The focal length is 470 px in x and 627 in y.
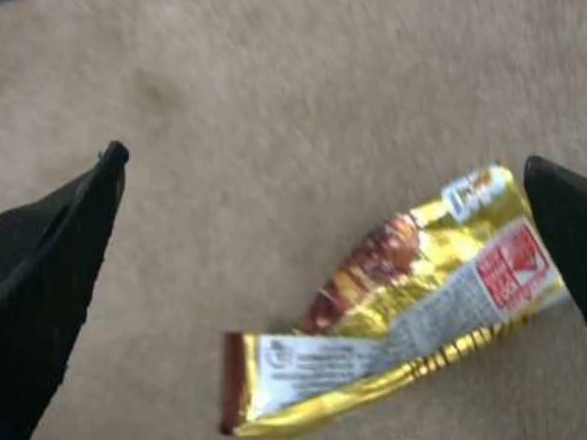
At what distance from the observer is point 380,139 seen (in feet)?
0.978

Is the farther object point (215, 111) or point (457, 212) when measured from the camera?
point (215, 111)

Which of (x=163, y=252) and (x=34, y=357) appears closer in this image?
(x=34, y=357)

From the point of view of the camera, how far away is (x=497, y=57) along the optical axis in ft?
0.988

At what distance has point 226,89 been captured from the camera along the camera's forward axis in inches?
13.26

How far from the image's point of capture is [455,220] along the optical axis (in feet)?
0.822

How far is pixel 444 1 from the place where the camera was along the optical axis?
1.066 feet

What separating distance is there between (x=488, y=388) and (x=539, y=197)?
144mm

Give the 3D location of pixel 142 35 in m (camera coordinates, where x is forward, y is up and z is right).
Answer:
(0.373, 0.113, -0.123)

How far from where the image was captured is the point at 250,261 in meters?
0.288

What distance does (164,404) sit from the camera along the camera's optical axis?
0.269 m

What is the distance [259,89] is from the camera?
13.02 inches

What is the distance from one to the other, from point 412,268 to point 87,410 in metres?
0.197

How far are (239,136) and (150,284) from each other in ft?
0.307

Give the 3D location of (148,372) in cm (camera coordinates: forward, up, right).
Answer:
(27.8, -6.7, -8.5)

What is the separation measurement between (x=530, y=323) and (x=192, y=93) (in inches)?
9.69

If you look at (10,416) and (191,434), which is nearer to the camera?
(10,416)

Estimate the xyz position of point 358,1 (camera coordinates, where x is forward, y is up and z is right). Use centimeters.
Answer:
(34.1, 12.2, 4.8)

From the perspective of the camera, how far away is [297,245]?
285 millimetres

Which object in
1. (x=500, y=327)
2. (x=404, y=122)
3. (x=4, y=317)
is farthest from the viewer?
(x=404, y=122)

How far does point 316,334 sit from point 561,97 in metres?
0.186

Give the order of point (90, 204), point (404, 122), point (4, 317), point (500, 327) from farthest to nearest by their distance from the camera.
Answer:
point (404, 122) → point (500, 327) → point (90, 204) → point (4, 317)

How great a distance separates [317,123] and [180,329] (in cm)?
13.1
